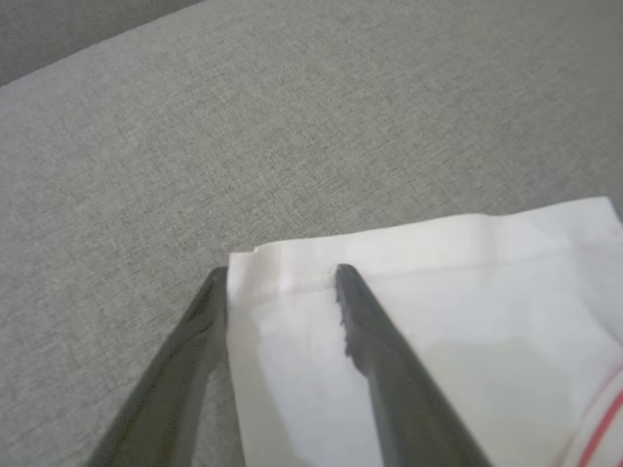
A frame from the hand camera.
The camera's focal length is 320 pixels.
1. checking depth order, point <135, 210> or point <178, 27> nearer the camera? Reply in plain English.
Between point <178, 27> and point <135, 210>, the nearer to the camera turns out to be point <135, 210>.
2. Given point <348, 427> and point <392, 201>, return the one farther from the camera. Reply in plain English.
From the camera's viewpoint, the farther of point <348, 427> and point <392, 201> is point <392, 201>.
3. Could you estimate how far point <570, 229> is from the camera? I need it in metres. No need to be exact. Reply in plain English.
Point <570, 229> is at a depth of 0.12 meters.
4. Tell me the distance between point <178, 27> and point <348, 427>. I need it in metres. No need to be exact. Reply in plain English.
Point <178, 27> and point <348, 427> are 0.18 meters apart.
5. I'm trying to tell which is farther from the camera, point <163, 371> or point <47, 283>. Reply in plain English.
Of point <163, 371> and point <47, 283>, the more remote from the camera is point <47, 283>.
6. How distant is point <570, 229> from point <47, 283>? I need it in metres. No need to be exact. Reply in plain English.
Measured point to point, point <47, 283> and point <570, 229> are 0.18 meters apart.
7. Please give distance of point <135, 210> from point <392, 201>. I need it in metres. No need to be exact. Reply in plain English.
Point <135, 210> and point <392, 201> sit about 0.09 meters from each other.
